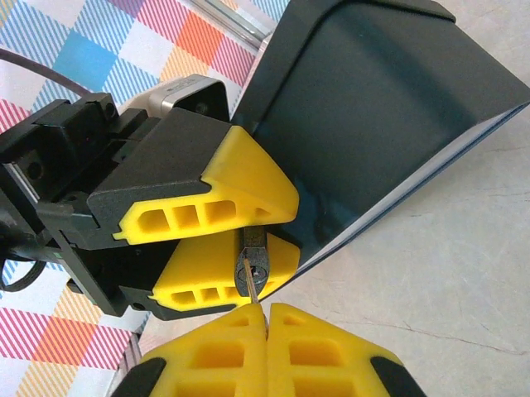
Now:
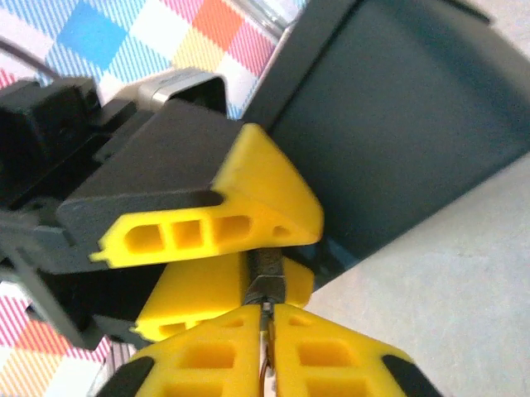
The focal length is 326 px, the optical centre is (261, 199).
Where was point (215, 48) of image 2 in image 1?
[200, 62]
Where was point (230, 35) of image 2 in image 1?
[213, 50]
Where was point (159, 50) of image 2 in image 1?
[147, 69]
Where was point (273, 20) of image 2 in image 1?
[251, 33]
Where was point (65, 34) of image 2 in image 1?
[60, 62]
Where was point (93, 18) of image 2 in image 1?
[84, 45]
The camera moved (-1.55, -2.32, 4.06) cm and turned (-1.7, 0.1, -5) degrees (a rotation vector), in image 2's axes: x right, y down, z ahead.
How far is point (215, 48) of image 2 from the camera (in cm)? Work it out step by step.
Same point in image 1: (200, 62)
Lens distortion: small
Corrected for the turn = (200, 62) rotated by (1.7, -0.1, 5) degrees = (211, 46)
Disparity in x = 211 − 215 = -4 px, too small to triangulate
Estimated depth ≈ 68.5 cm
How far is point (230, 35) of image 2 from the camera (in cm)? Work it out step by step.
Same point in image 1: (213, 50)
Lens distortion: small
Corrected for the turn = (213, 50) rotated by (1.7, -0.1, 5) degrees = (226, 34)
Disparity in x = 226 − 230 = -4 px, too small to triangulate
Estimated depth ≈ 69.7 cm
